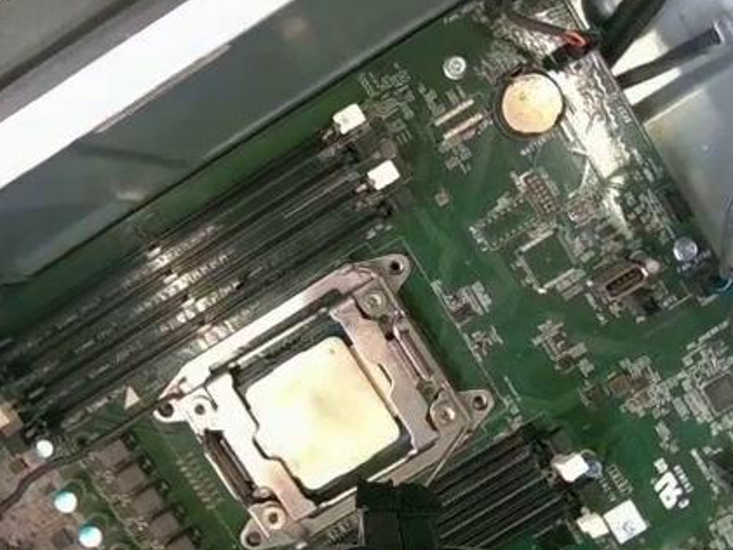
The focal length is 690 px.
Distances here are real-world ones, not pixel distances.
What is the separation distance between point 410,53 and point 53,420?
17.7 cm

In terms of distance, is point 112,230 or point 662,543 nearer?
point 112,230

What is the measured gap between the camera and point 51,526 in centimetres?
24.8

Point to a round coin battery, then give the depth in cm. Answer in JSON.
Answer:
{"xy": [530, 100], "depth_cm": 22.8}

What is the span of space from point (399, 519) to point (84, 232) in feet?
0.490

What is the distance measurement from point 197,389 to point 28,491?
74mm

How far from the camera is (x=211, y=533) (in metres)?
0.250

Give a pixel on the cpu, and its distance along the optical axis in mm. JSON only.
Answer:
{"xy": [317, 413], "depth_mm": 237}

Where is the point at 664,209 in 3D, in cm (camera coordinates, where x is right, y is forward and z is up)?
(10.3, 23.9, 2.3)

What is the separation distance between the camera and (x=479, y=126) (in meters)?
0.234

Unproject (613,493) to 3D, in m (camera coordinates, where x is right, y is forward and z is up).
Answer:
(0.089, 0.253, -0.079)

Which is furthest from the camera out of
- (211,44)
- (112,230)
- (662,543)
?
(662,543)

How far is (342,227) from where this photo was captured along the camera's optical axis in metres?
0.234

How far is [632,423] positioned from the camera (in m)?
0.249

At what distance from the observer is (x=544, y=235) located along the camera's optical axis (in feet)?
0.787

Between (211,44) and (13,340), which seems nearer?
(211,44)

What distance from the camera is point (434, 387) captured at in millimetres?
242

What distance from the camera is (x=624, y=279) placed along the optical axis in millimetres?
230

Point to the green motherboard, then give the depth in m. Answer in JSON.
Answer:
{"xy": [566, 260], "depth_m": 0.241}
